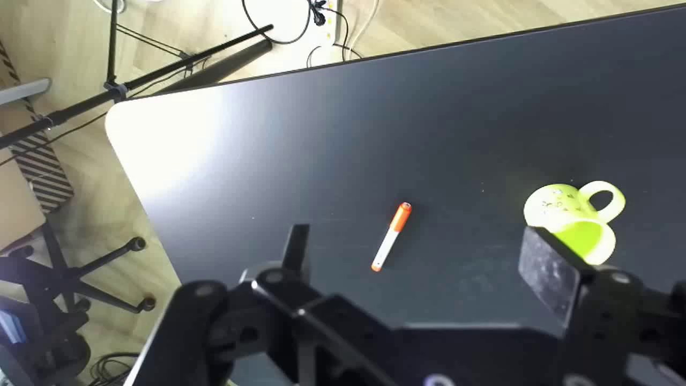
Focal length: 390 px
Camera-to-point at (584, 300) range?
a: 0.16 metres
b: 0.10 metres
b

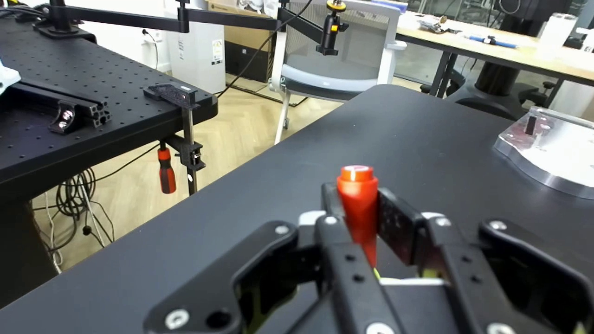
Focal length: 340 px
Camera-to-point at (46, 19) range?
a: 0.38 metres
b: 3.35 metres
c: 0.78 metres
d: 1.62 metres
c

